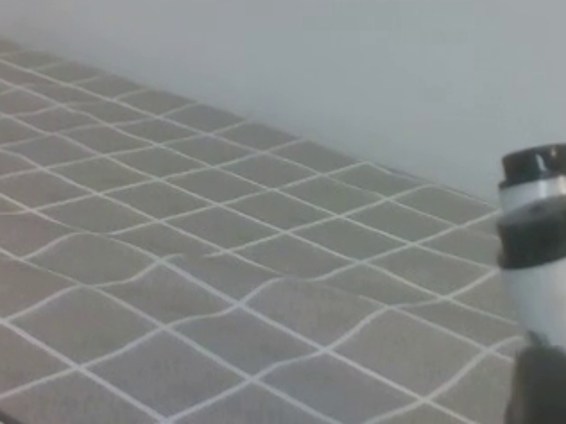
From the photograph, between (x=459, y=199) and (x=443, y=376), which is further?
(x=459, y=199)

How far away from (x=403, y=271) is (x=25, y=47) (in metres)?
0.51

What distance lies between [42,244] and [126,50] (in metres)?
0.34

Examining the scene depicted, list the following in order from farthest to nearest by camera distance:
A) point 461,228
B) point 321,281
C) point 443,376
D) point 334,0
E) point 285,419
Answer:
point 334,0 > point 461,228 > point 321,281 > point 443,376 > point 285,419

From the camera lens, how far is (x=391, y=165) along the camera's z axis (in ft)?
2.12

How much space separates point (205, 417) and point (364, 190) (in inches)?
10.06

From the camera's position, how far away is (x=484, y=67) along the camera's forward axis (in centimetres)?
57.9

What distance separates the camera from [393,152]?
2.110 feet

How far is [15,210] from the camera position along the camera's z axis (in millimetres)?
536

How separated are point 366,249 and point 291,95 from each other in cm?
20.6

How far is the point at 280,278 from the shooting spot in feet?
1.54

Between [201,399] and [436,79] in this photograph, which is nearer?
[201,399]

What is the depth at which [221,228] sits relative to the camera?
528mm

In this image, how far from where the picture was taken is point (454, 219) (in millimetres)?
558

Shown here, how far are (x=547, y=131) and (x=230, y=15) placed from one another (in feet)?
0.80

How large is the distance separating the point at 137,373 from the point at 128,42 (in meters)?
0.45

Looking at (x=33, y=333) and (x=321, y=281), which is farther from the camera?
(x=321, y=281)

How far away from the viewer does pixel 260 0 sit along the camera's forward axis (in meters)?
0.69

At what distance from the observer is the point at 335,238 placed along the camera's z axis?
1.717ft

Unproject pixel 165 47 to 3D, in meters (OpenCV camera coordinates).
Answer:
(-0.082, -0.116, 0.769)

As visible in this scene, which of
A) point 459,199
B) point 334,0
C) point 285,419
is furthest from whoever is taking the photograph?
point 334,0

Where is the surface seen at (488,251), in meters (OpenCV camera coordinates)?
(0.099, 0.019, 0.516)

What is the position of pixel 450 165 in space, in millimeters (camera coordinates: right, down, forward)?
(96, -27, 614)
